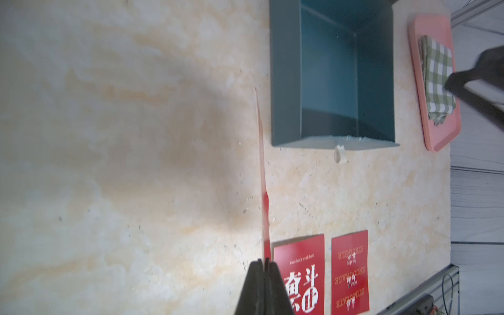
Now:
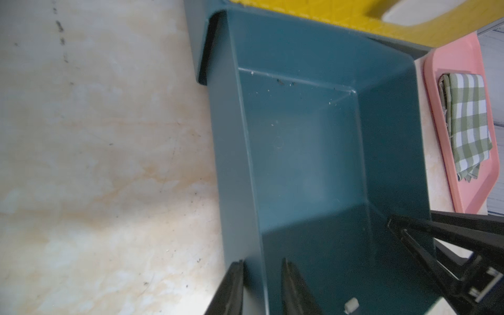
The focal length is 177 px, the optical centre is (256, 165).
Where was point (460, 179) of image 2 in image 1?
[430, 119]
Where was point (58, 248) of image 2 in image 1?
[208, 26]
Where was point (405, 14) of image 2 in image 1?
out of view
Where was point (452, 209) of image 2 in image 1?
[423, 142]
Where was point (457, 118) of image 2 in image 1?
[430, 71]
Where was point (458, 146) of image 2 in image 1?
[430, 92]
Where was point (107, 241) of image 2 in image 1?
[227, 35]
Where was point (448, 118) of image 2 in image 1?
[423, 68]
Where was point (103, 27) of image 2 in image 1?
out of view
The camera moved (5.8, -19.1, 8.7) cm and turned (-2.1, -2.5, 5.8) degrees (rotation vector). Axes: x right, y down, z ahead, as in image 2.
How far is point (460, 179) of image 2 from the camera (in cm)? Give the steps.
Match in image 1: (430, 119)
Lens distortion: small
Corrected for the turn = (430, 119) rotated by (2.1, 2.5, -5.8) degrees = (442, 91)
Shift in y = 91 - 179 = -88 px
Pixels from centre = 91 - 165 = -74 px
Depth = (focal length · move down - pixels from centre · move ahead) / shift = (177 · (-19.1) - (-74) · 8.7) / (-88) = (-3380.7 - (-643.8)) / (-88) = -2736.9 / (-88) = 31.1 cm
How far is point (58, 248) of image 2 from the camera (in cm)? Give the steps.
Match in image 1: (208, 26)
Lens distortion: small, but non-square pixels can throw off triangulation
Depth by eye ≈ 10.5 cm
